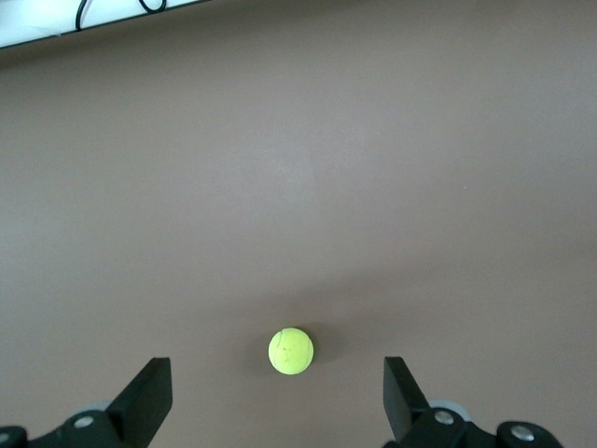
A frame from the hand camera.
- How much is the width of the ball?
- around 6.6 cm
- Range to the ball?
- around 50.7 cm
